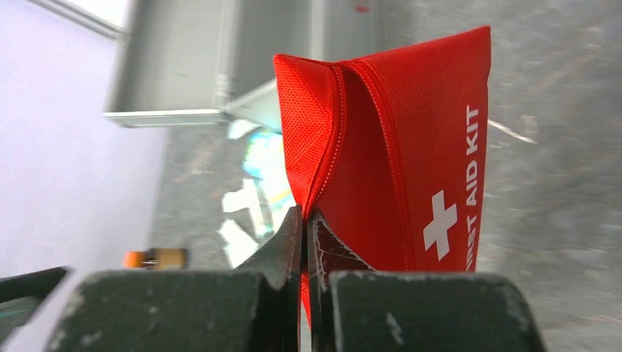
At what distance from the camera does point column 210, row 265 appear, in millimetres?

550 millimetres

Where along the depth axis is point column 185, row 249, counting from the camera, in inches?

24.4 inches

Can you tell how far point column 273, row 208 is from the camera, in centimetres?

44.9 centimetres

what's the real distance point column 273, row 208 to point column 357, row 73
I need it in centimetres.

34.5 centimetres

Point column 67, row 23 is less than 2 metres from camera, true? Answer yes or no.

yes

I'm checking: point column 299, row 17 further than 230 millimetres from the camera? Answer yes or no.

yes

